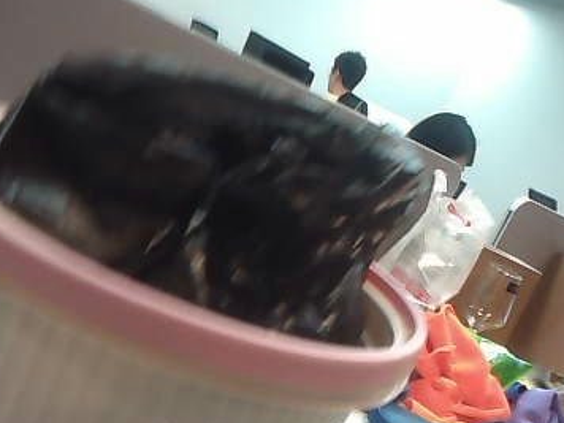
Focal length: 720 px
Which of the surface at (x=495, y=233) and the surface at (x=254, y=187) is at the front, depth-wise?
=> The surface at (x=254, y=187)
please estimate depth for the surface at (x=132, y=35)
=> Approximately 78.9 centimetres
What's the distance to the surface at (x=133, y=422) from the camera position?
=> Approximately 26.1 centimetres
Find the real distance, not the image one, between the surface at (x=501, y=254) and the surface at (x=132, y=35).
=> Approximately 76.9 centimetres
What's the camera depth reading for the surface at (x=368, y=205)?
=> Approximately 31.4 centimetres
